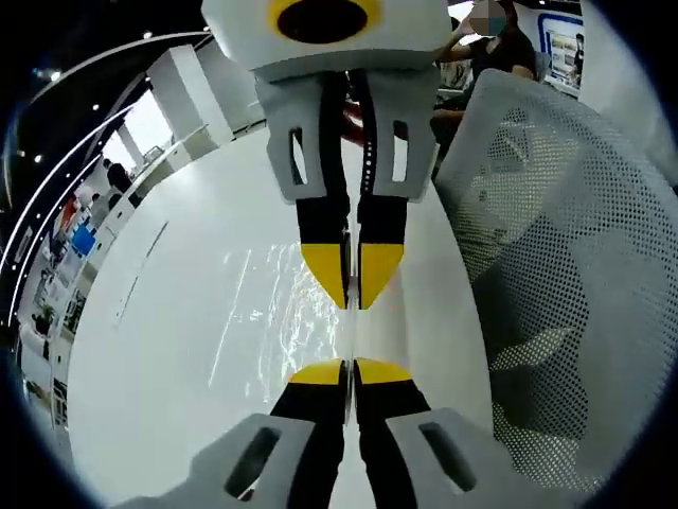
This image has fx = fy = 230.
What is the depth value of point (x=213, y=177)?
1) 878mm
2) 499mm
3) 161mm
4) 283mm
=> 2) 499mm
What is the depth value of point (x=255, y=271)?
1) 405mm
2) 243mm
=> 2) 243mm
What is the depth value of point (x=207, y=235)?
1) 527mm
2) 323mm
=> 2) 323mm
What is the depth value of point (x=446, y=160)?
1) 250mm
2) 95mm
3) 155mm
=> 1) 250mm
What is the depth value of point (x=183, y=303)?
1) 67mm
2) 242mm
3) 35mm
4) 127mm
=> 2) 242mm
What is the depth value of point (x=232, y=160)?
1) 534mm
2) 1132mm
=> 1) 534mm
